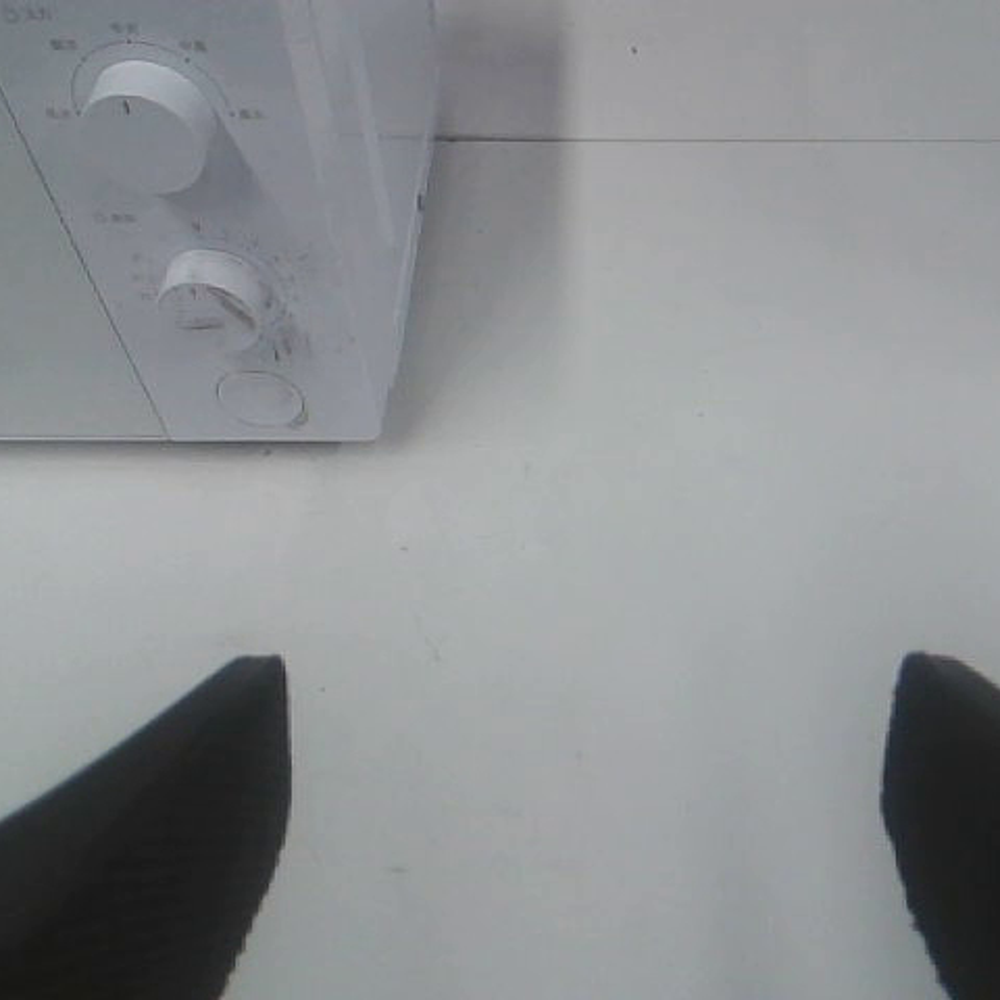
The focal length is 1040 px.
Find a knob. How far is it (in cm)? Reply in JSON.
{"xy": [148, 123], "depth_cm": 31.3}
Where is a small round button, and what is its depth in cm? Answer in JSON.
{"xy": [255, 396], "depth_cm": 43.6}
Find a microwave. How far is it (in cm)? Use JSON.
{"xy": [178, 186], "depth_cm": 33.1}
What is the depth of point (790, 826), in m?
0.375
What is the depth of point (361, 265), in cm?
40.9
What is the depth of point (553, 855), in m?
0.368
